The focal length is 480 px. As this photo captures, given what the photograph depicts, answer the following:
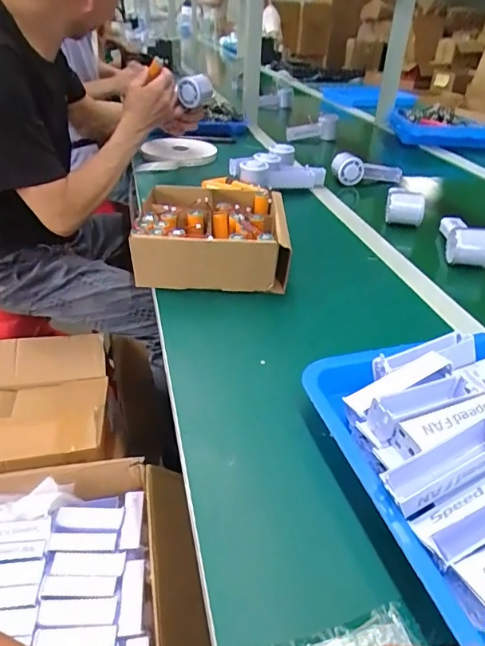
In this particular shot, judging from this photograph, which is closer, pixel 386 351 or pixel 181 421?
pixel 386 351

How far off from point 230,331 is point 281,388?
0.125 m

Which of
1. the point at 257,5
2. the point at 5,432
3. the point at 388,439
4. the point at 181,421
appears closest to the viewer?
the point at 388,439

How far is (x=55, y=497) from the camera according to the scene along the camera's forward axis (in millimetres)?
768

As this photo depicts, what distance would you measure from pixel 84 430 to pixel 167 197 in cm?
51.5

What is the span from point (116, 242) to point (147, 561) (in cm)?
95.9

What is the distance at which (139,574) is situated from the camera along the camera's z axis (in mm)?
695

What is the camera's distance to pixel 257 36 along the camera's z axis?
1401 mm

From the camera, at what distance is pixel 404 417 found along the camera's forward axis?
0.381 m

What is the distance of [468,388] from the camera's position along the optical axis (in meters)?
0.420

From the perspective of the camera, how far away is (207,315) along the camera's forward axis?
0.655 metres

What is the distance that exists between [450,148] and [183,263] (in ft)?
3.950

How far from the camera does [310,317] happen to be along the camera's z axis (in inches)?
26.10

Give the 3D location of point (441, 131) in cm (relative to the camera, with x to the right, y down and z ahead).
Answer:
(57.5, -55.2, 139.2)

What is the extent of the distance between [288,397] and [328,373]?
0.875 feet

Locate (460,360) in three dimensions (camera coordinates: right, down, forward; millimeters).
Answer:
(217, 37, 480)

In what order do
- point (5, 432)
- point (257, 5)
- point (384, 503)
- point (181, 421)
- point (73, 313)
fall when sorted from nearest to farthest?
point (384, 503) < point (181, 421) < point (5, 432) < point (73, 313) < point (257, 5)

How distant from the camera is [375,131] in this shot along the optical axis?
170.3 centimetres

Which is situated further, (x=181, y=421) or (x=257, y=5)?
(x=257, y=5)

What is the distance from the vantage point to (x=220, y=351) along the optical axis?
68.5 cm

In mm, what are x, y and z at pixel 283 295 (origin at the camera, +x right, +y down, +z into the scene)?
(56, -37, 655)

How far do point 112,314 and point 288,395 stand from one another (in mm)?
521

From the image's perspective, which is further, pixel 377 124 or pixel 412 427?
pixel 377 124
